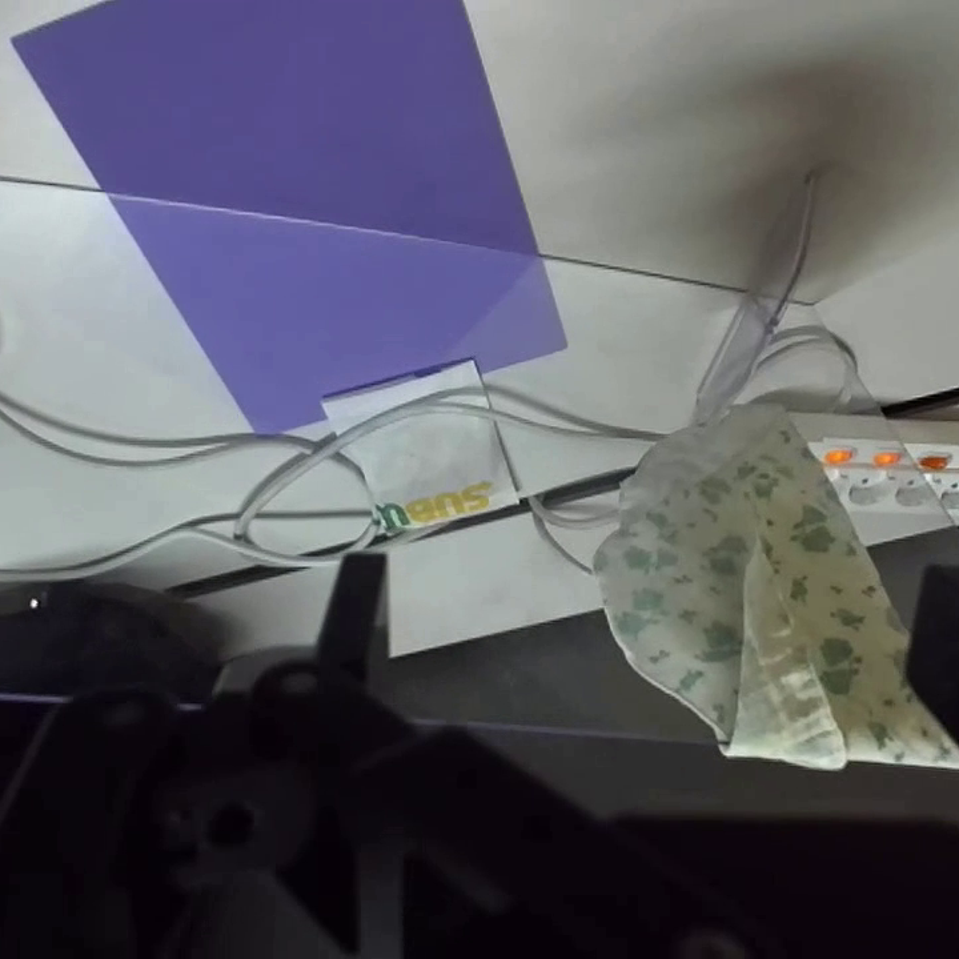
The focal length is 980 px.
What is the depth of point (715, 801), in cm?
84.9
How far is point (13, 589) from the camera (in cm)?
88.8
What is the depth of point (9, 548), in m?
0.851
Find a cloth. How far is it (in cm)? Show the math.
Location: (814, 574)
Endpoints: (652, 683), (876, 569)
Apparent span = √((876 − 652)² + (683 − 569)²) = 251 px
True span ≈ 11.7 cm
Distance from the camera = focal length × true span / apparent span = 980 × 11.7 / 251 = 45.7 cm
